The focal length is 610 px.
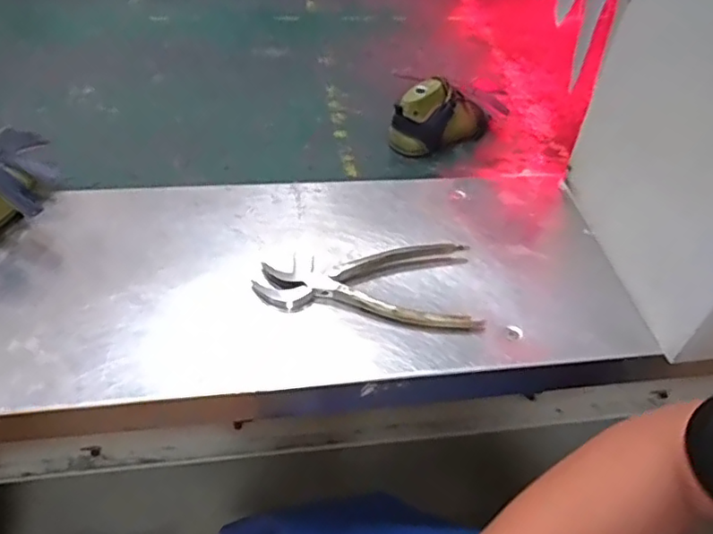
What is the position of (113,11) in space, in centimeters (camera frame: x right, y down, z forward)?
(-38.4, -40.4, 96.6)

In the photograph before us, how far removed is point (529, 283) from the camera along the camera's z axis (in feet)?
1.84

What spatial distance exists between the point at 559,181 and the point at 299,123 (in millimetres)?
316

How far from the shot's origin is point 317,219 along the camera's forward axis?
597 mm

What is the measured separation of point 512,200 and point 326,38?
0.45 metres

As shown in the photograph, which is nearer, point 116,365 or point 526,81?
point 116,365

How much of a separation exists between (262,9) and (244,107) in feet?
0.96

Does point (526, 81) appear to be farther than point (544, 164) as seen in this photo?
Yes

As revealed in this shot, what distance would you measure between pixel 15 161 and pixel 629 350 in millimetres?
576

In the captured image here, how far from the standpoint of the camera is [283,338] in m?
0.51

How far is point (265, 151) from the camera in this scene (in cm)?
71.6

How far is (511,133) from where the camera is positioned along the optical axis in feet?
2.53

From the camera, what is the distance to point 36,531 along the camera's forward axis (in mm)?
1059

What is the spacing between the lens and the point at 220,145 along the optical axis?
71.9cm

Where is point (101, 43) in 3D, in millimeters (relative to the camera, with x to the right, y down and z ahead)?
(-361, -316, 865)

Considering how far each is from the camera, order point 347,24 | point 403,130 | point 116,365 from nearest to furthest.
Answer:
point 116,365 → point 403,130 → point 347,24

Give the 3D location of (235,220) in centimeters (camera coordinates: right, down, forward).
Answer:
(-11.6, -4.4, 58.6)

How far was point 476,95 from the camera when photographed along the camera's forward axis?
0.74m

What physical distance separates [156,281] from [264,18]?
57.2cm

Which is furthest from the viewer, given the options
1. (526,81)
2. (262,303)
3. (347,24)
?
(347,24)

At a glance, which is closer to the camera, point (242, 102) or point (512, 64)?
point (242, 102)

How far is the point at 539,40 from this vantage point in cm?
93.1

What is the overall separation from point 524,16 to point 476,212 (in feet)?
1.63
